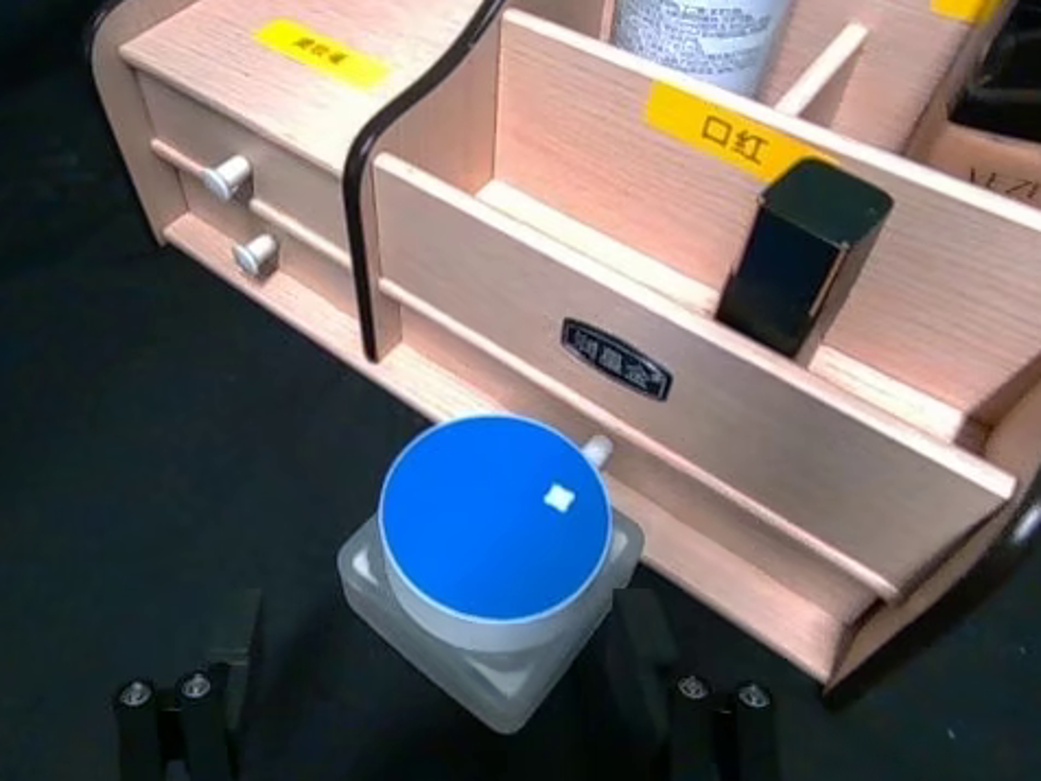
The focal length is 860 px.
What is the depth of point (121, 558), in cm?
25.5
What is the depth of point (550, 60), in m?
0.237
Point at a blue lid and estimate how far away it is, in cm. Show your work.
Location: (493, 513)
Endpoints: (381, 518), (609, 518)
Apparent size = 609 - 381 = 228 px
Real size ≈ 5.2 cm
Distance from the camera = focal length · real size / apparent size = 860 · 5.2 / 228 = 19.6 cm
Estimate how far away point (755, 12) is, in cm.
21.1
